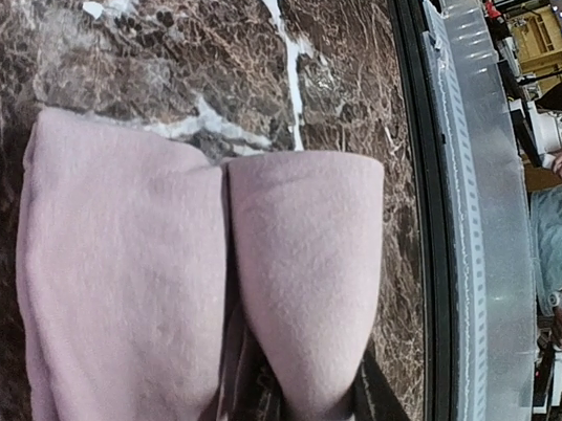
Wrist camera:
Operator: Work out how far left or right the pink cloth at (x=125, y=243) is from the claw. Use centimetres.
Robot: From here, 3.8 cm left.
